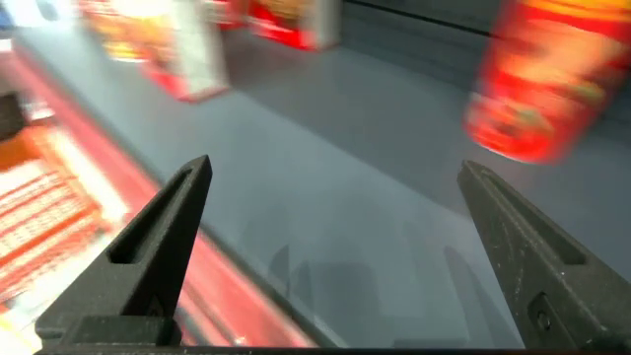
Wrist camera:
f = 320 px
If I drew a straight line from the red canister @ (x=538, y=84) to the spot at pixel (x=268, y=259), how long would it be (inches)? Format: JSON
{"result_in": 8.0}
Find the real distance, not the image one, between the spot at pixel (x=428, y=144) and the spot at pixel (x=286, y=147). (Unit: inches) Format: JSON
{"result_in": 4.5}
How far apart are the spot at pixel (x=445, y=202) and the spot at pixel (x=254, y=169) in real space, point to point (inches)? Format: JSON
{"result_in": 5.3}
